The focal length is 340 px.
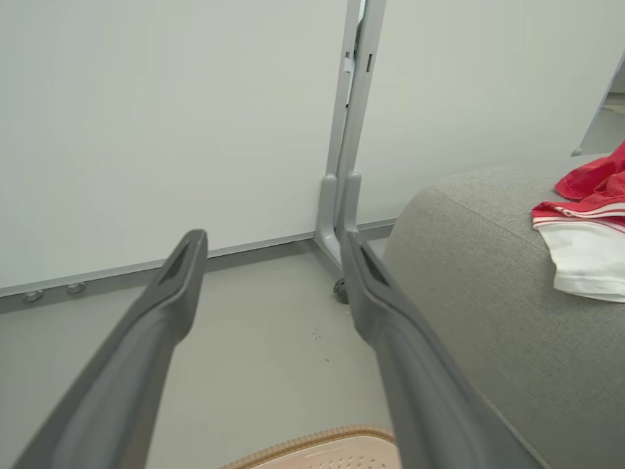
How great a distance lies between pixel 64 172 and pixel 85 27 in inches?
9.39

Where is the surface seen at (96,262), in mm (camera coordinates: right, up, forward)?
(-441, -58, 637)

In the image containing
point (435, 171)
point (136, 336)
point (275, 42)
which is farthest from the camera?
point (435, 171)

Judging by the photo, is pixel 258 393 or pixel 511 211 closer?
pixel 511 211

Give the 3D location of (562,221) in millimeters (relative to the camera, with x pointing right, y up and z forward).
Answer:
(303, 16, 443)

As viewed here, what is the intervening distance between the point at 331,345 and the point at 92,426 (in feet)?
2.18

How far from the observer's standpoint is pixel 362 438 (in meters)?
0.40

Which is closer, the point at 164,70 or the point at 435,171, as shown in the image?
the point at 164,70

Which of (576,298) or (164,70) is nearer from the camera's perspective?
(576,298)

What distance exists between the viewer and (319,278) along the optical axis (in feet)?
2.78

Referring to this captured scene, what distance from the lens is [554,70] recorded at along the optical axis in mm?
989

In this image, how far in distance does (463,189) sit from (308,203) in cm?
36.2

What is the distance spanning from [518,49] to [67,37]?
3.279 feet

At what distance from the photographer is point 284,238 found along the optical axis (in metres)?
0.84

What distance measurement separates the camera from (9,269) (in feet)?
1.83

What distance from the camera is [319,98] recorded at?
2.278 feet

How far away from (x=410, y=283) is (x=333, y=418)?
0.839 feet

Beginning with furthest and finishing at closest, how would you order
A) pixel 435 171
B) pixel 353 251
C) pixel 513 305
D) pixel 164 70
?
pixel 435 171 > pixel 164 70 > pixel 513 305 > pixel 353 251

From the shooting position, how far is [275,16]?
1.866 ft

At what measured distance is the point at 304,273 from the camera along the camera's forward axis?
85.7 centimetres

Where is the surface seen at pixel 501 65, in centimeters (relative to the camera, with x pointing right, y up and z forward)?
(47.3, 42.5, 88.1)

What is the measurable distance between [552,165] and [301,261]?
552 mm

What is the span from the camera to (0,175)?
47.6cm
